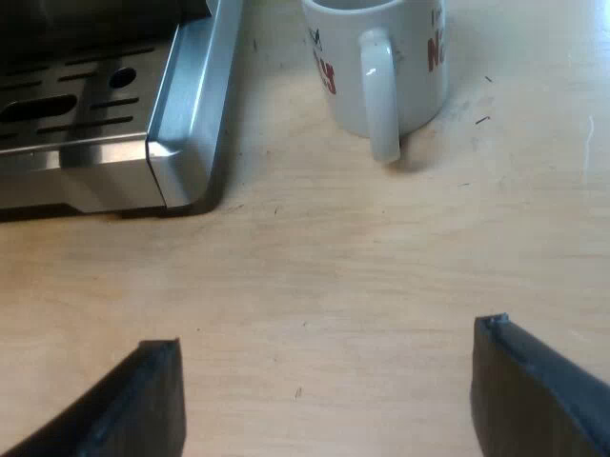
spatial distance point (211, 229) to the mug at (381, 57) ... 14.7cm.
camera depth of the mug at (381, 57) ... 29.8cm.
point (262, 109) z distance from camera ... 41.7cm.
depth of point (289, 40) ... 45.5cm.
depth at point (220, 402) ... 29.9cm.
shallower of point (529, 310) and point (162, 139) ... Point (529, 310).
